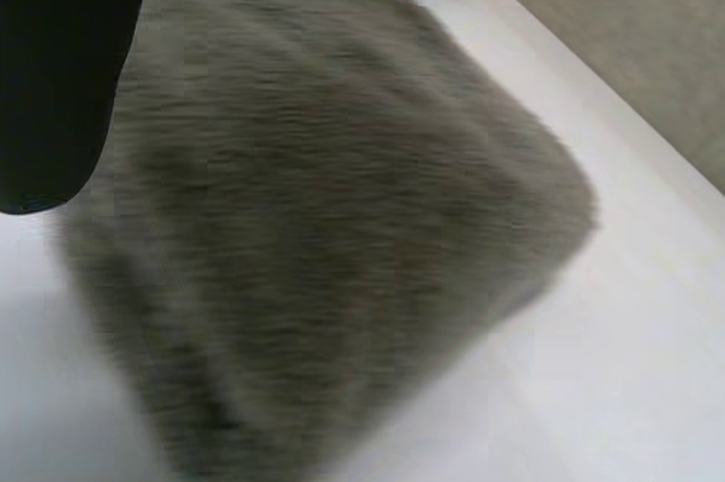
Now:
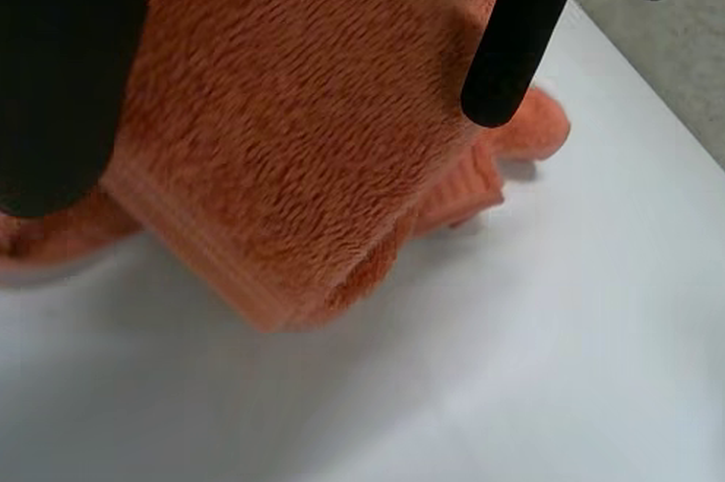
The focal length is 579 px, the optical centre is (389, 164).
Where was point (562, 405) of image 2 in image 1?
out of view
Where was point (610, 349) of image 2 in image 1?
out of view
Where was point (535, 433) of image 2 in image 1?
out of view
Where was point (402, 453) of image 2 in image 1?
out of view
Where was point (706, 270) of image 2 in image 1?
out of view
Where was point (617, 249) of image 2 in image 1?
out of view
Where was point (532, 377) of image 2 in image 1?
out of view
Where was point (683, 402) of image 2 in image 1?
out of view
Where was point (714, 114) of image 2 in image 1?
out of view
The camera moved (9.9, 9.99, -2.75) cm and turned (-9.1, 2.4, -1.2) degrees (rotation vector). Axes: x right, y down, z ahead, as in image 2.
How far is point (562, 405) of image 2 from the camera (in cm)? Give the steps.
Match in image 1: out of view, so can't triangulate
Depth: about 22.3 cm
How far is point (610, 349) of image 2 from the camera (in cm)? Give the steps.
Match in image 1: out of view, so can't triangulate
Depth: about 26.3 cm
